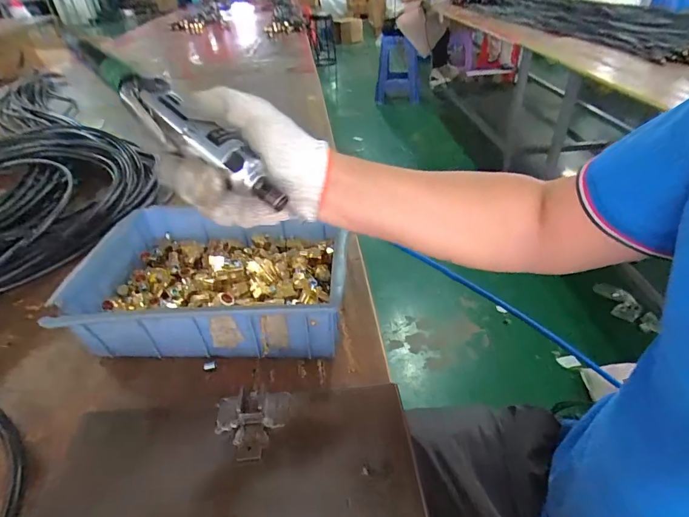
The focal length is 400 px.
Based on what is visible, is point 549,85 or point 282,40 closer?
point 549,85

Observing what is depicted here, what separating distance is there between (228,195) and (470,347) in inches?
49.03

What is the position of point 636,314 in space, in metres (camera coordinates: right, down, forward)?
(1.068, 0.205, 1.464)

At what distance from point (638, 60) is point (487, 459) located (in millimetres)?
1567

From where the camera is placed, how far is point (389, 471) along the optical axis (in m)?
0.32

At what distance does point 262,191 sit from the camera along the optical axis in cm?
33.1

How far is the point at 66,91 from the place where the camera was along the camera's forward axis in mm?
1454

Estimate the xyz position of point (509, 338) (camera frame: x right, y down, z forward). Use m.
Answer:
(0.570, 0.276, 1.386)

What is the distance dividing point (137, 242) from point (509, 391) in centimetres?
121.6

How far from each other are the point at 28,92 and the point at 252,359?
5.031 feet

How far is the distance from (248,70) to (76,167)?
37.57 inches

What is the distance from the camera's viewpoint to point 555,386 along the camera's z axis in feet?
4.24

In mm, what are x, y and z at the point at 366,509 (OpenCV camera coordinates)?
(17, 188, 300)

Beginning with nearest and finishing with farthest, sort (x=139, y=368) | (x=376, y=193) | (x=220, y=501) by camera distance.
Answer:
(x=220, y=501), (x=376, y=193), (x=139, y=368)

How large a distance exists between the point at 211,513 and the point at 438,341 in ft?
4.01

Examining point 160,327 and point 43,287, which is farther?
point 43,287

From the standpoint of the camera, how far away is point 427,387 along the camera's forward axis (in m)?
1.32

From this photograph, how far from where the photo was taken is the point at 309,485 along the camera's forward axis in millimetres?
313

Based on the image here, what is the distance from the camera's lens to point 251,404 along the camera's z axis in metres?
0.37

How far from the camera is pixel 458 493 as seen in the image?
48.3cm

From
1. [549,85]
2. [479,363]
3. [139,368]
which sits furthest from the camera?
[549,85]

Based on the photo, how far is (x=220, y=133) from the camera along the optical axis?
0.33 m

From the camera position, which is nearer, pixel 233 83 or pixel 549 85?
pixel 233 83
